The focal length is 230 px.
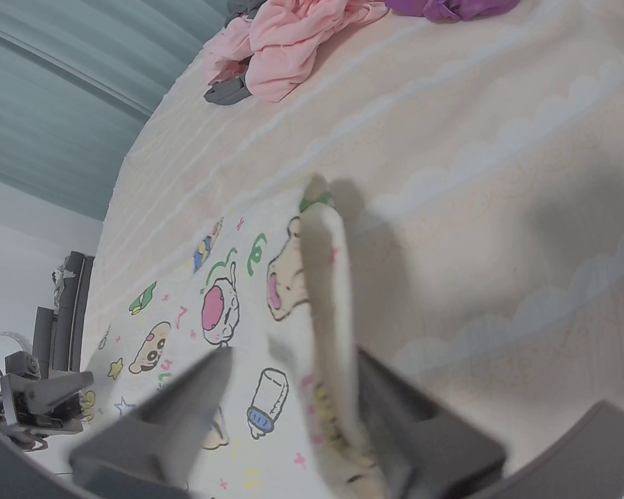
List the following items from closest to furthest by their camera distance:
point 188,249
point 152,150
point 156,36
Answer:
1. point 188,249
2. point 152,150
3. point 156,36

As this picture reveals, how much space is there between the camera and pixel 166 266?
0.270 metres

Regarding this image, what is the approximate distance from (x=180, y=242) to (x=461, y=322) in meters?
0.293

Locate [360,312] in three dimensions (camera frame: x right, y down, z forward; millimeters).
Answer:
(26, 34, 121)

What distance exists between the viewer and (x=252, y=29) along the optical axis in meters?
0.186

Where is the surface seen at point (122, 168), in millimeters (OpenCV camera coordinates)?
(-1090, -460, 1001)

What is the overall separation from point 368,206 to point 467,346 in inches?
3.48

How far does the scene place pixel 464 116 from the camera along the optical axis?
0.354ft

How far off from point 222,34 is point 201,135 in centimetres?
16.4

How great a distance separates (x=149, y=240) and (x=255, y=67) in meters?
0.324

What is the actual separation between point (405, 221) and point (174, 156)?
1.495ft

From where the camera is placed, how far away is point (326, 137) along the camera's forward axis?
0.167 metres

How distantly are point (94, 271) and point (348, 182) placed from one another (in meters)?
1.142

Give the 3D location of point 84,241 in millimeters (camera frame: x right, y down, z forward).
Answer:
(-2365, -39, 1695)

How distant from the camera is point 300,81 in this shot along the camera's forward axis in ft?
0.671

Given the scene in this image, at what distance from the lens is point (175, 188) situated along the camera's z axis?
12.92 inches

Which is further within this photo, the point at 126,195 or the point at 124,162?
the point at 124,162

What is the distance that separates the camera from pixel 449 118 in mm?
113

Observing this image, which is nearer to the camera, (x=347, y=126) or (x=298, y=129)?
(x=347, y=126)

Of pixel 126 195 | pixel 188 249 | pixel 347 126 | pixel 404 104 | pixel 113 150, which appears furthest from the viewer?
pixel 113 150

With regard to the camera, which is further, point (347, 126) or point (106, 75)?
point (106, 75)

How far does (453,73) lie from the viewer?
0.115 meters

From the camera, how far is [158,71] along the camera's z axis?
95.3 cm
